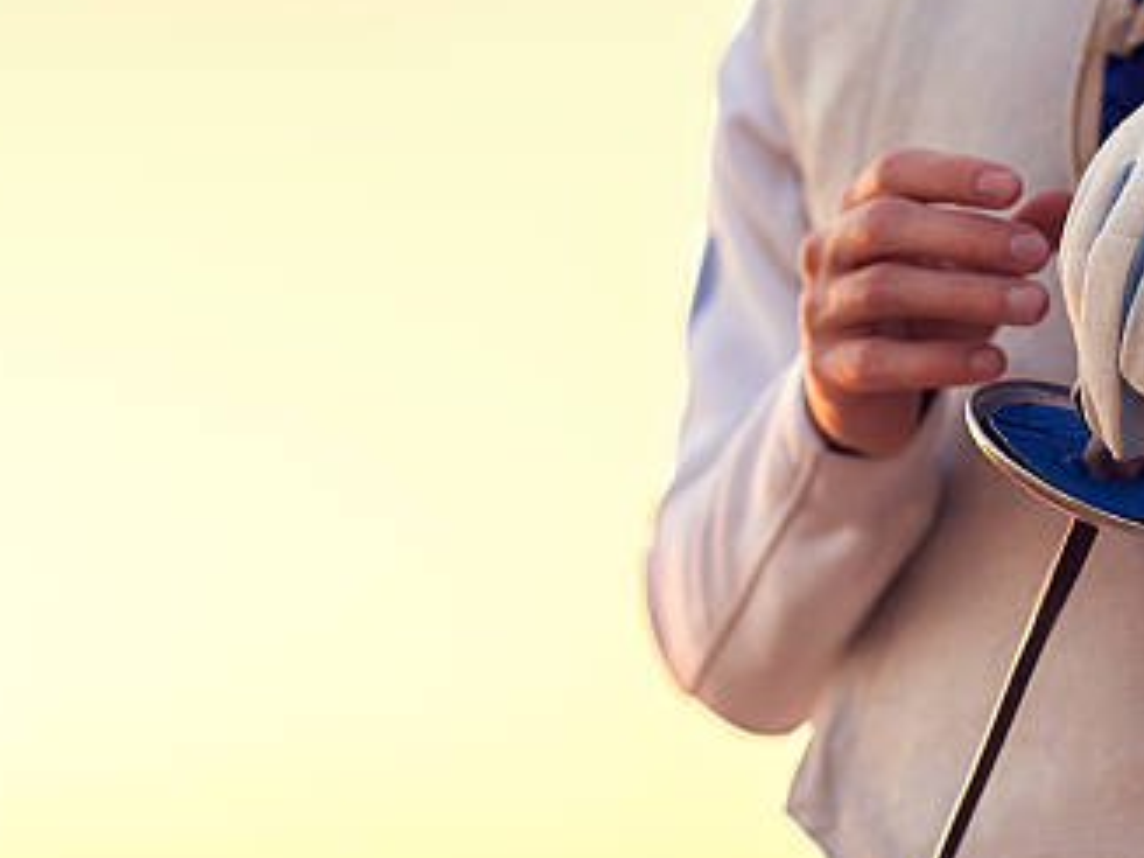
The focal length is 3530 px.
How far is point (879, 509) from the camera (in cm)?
139.2
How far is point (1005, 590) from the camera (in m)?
1.359
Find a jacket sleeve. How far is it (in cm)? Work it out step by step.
Location: (767, 457)
Opposite edges: (746, 29), (781, 730)
Size in pixels = sqrt((781 - 746)^2 + (730 - 29)^2) = 702 px
Actual size ≈ 28.9 cm
Distance = focal length * actual size / size in pixels = 3530 * 28.9 / 702 = 145.3 cm
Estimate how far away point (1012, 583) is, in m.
1.358
